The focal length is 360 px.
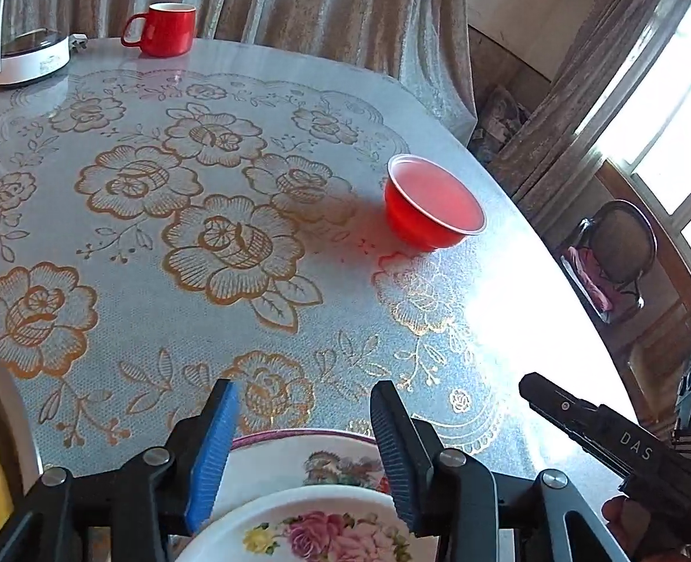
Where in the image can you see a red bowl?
(435, 206)

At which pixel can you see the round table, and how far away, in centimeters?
(191, 191), 27.8 centimeters

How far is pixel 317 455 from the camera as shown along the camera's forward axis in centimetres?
15.3

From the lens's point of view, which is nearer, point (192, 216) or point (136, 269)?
point (136, 269)

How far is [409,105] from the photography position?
2.167ft

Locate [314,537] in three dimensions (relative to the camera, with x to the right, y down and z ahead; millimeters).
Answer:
(-12, 126, 142)

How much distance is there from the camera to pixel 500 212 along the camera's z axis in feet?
1.668

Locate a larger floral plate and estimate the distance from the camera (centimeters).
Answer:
(301,456), 14.9 centimeters

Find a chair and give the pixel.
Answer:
(615, 261)

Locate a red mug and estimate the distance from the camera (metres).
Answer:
(165, 29), 0.396 metres

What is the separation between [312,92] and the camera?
1.676 ft

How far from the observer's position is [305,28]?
1.363m

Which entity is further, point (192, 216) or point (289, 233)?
point (289, 233)

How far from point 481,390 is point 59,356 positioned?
0.308 m

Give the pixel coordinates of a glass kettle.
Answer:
(23, 32)

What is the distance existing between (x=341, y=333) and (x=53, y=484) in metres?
0.210

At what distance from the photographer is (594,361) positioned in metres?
0.389

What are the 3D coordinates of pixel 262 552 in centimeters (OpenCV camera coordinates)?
(-3.5, 12.7, 12.8)

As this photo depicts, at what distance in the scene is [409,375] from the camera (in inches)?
9.96

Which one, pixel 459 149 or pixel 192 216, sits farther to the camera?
pixel 459 149

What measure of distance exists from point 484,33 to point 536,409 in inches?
102.25

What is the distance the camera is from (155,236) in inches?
9.26

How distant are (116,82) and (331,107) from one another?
1.035 ft
